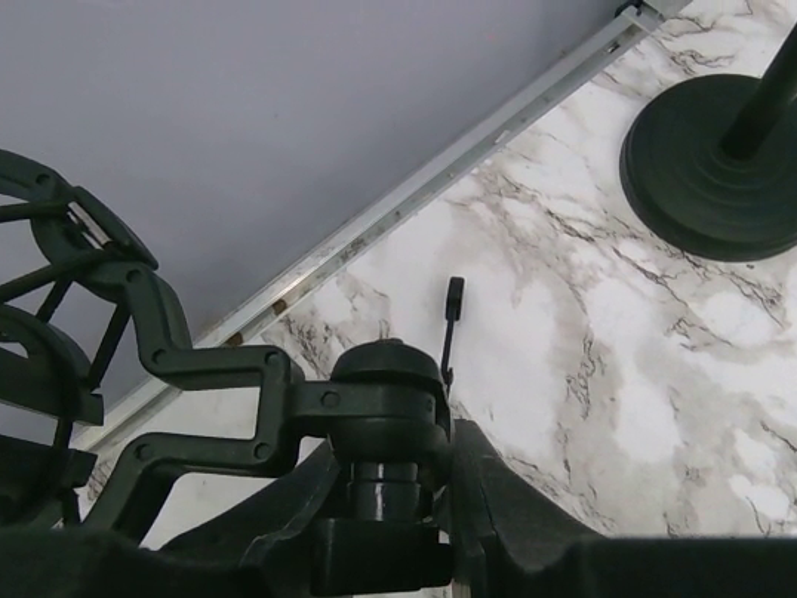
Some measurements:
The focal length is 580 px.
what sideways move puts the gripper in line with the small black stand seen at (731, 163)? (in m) right by 0.158 m
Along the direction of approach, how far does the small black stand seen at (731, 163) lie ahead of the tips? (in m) roughly 0.188 m
